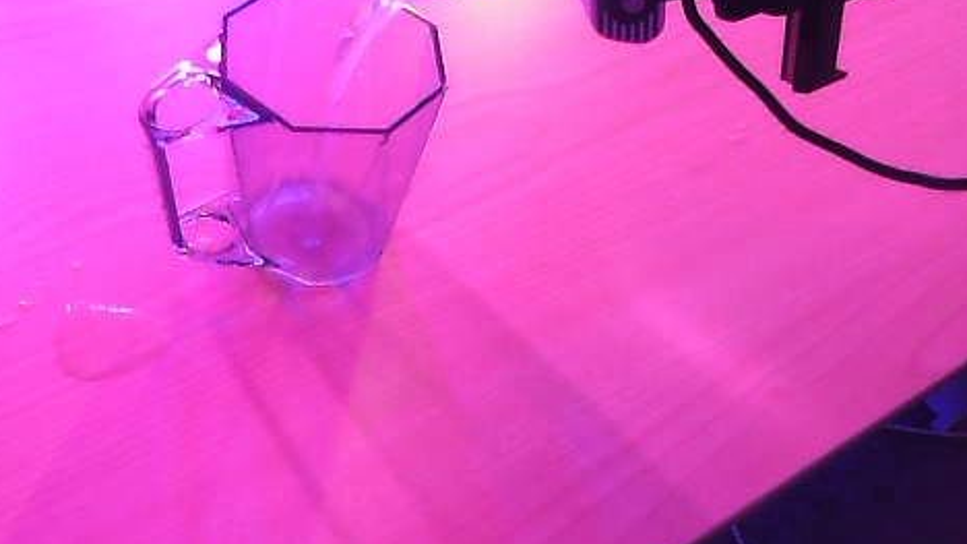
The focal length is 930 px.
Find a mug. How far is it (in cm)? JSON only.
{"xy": [300, 197], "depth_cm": 33.3}
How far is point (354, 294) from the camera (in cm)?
38.9
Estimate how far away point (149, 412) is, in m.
0.346
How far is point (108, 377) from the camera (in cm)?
35.3
